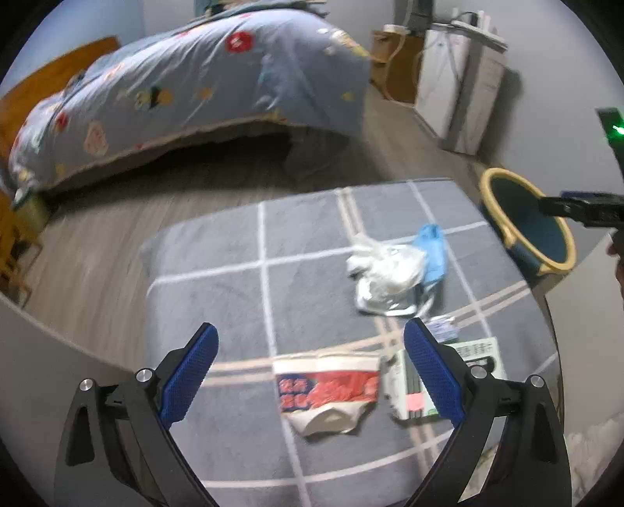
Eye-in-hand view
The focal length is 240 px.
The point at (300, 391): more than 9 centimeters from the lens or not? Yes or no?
yes

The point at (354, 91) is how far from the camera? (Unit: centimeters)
51.7 centimeters

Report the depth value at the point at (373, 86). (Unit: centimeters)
148.0 centimeters

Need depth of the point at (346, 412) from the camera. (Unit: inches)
6.6 inches

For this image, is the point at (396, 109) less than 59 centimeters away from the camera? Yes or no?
no

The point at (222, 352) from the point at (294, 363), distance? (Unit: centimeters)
8.0 centimeters

